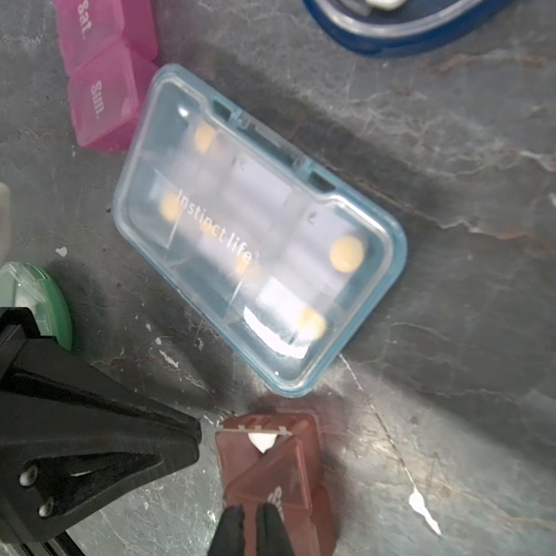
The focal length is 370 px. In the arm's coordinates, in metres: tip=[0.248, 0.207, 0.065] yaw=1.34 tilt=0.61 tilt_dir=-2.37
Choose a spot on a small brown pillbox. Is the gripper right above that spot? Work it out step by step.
Small brown pillbox: pixel (273, 463)
Going straight down, the gripper lands at: (316, 444)
Offset right in the image ≈ -0.014 m
Offset up in the image ≈ -0.007 m
Image right, in the arm's axes = (cos(yaw), sin(yaw)) = (cos(1.34), sin(1.34)) = (0.229, 0.973)
Image up, in the arm's axes = (-sin(yaw), cos(yaw)) = (-0.973, 0.229)
Move = offset right * image right + offset up * image up = -0.014 * (0.229, 0.973) + (-0.007) * (-0.973, 0.229) = (0.004, -0.015) m
Goal = tip + move = (0.248, 0.207) + (0.004, -0.015) = (0.252, 0.192) m
Distance to move = sqrt(0.004^2 + (-0.015)^2) = 0.016 m
Lined up (within 0.02 m)? 0.016 < 0.02, so yes
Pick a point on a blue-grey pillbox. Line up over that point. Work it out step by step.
Blue-grey pillbox: pixel (257, 253)
Going straight down, the gripper lands at: (316, 444)
Offset right in the image ≈ -0.028 m
Offset up in the image ≈ 0.064 m
Image right, in the arm's axes = (cos(yaw), sin(yaw)) = (cos(1.34), sin(1.34)) = (0.229, 0.973)
Image up, in the arm's axes = (-sin(yaw), cos(yaw)) = (-0.973, 0.229)
Move = offset right * image right + offset up * image up = -0.028 * (0.229, 0.973) + 0.064 * (-0.973, 0.229) = (-0.069, -0.013) m
Goal = tip + move = (0.248, 0.207) + (-0.069, -0.013) = (0.179, 0.194) m
Distance to move = sqrt((-0.069)^2 + (-0.013)^2) = 0.070 m
Already lined up (within 0.02 m)? 0.070 >= 0.02, so no
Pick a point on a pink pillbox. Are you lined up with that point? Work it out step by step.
Pink pillbox: pixel (104, 72)
Going straight down, the gripper lands at: (316, 444)
Offset right in the image ≈ -0.092 m
Offset up in the image ≈ 0.133 m
Image right, in the arm's axes = (cos(yaw), sin(yaw)) = (cos(1.34), sin(1.34)) = (0.229, 0.973)
Image up, in the arm's axes = (-sin(yaw), cos(yaw)) = (-0.973, 0.229)
Move = offset right * image right + offset up * image up = -0.092 * (0.229, 0.973) + 0.133 * (-0.973, 0.229) = (-0.150, -0.059) m
Goal = tip + move = (0.248, 0.207) + (-0.150, -0.059) = (0.098, 0.148) m
Distance to move = sqrt((-0.150)^2 + (-0.059)^2) = 0.161 m
Lined up (within 0.02 m)? 0.161 >= 0.02, so no
